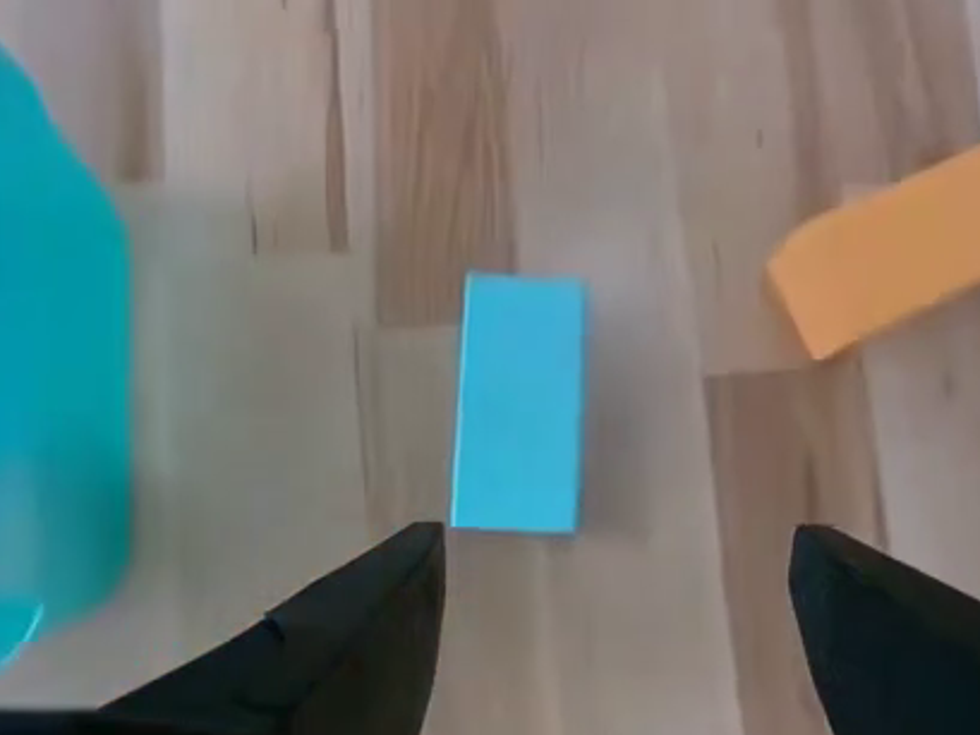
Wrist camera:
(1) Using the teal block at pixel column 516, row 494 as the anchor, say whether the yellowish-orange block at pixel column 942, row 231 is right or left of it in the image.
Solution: right
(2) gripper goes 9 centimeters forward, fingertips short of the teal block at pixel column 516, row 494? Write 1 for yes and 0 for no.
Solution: 0
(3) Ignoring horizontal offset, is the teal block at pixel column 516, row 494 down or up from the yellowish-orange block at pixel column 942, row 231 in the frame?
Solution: down
